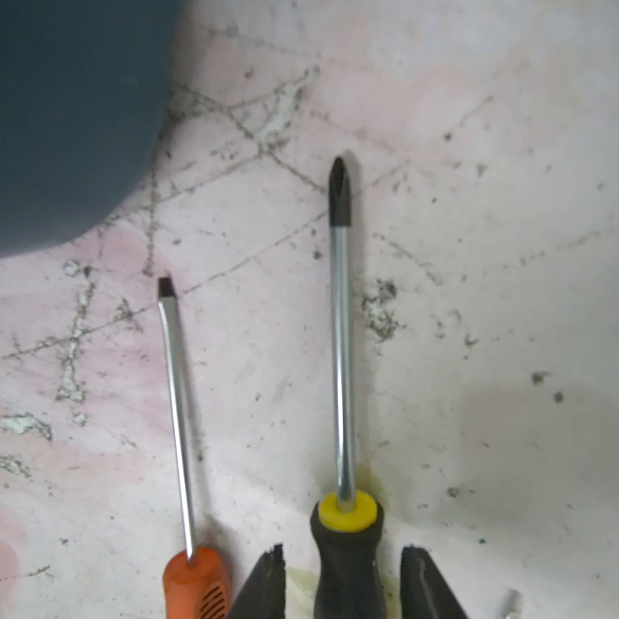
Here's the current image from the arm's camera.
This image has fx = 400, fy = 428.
The end effector points straight at the screwdriver at (195, 579) after shifting 0.04 m left and 0.01 m down.
The screwdriver at (195, 579) is at a depth of 0.11 m.
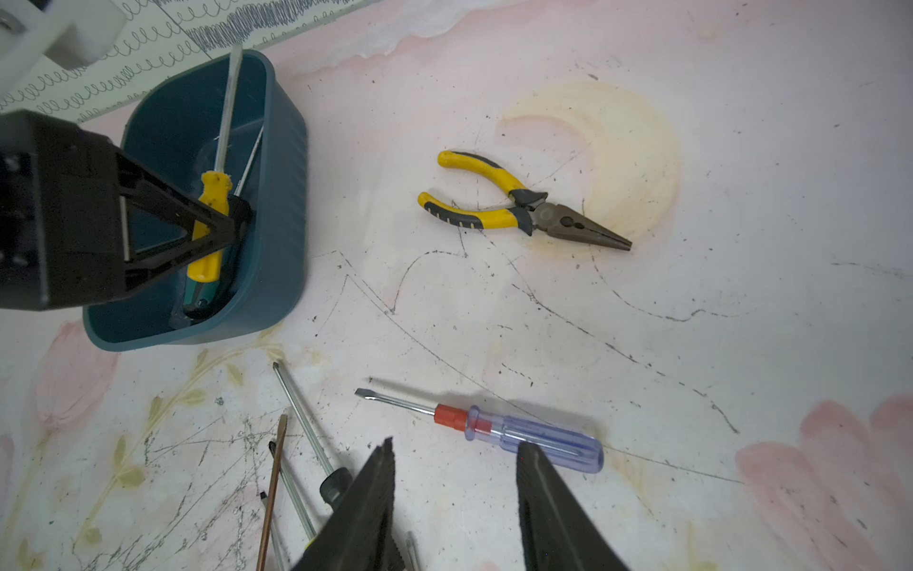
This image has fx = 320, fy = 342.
The end effector points straight at the teal storage box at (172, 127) after shifting 0.29 m left and 0.07 m up.
The teal storage box is at a depth of 0.33 m.
